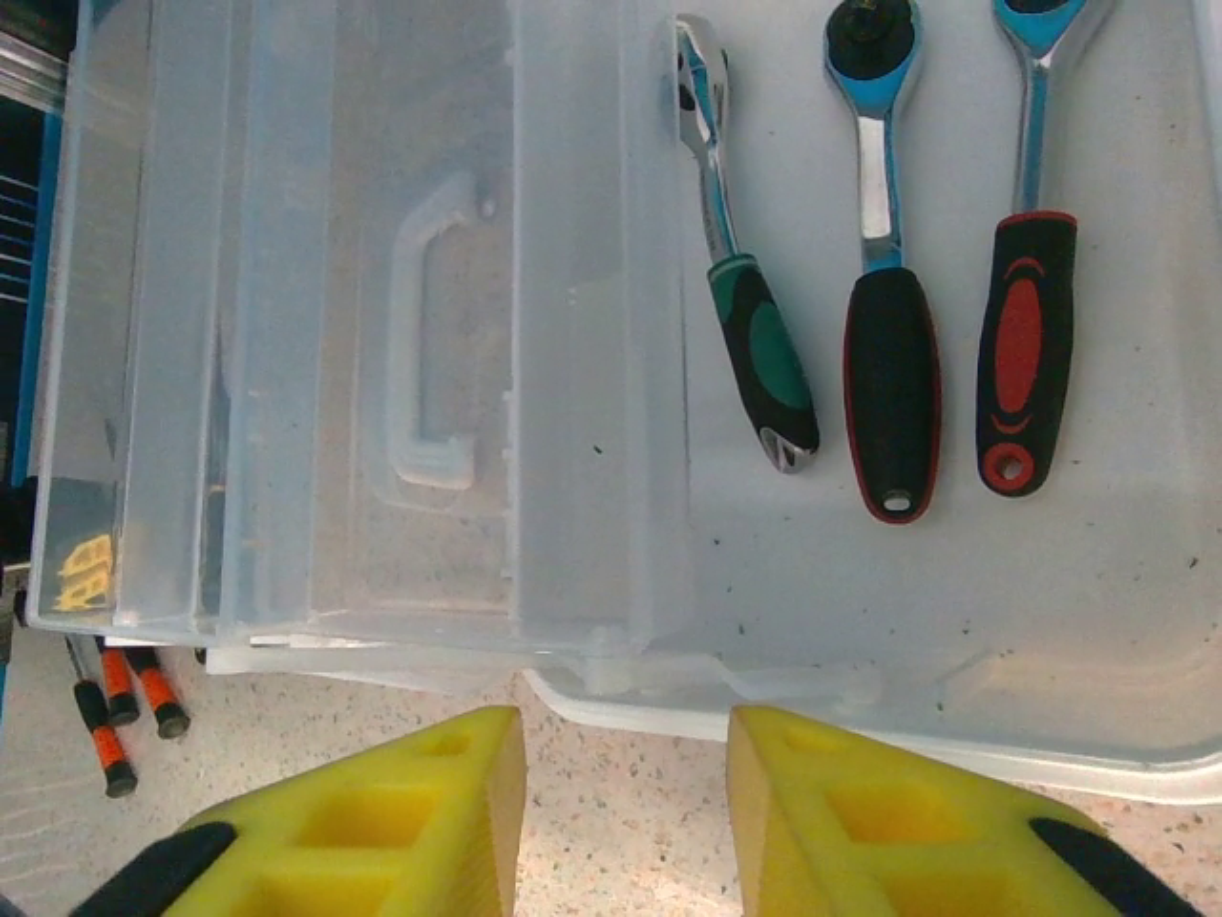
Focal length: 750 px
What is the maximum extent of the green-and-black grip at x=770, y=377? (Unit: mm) 59 mm
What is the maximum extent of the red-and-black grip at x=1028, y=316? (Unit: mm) 67 mm
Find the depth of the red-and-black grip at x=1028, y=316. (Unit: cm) 17.3 cm
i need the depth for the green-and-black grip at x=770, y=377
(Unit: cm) 21.1 cm
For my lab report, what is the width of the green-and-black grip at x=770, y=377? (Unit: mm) 18 mm
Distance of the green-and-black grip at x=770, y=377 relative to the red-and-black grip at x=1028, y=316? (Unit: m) 0.066 m
